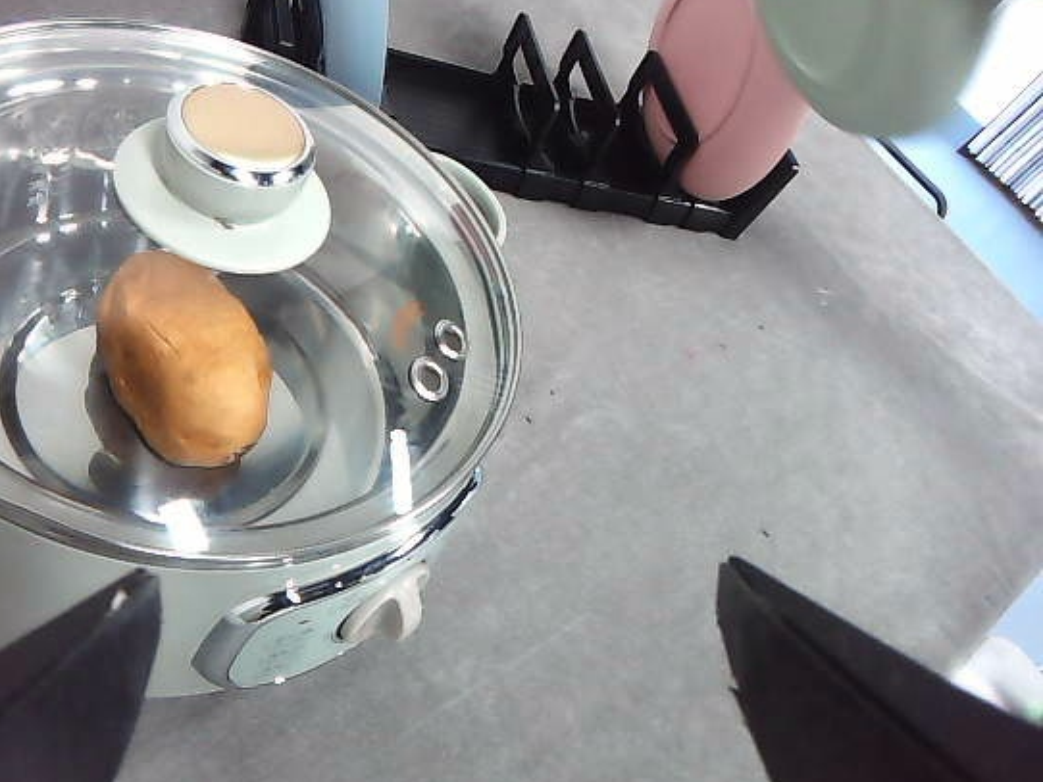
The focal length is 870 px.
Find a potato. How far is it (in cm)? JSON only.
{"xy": [181, 347], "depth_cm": 33.1}
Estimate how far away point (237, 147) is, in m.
0.27
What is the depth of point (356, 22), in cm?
46.7
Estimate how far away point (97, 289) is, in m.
0.40
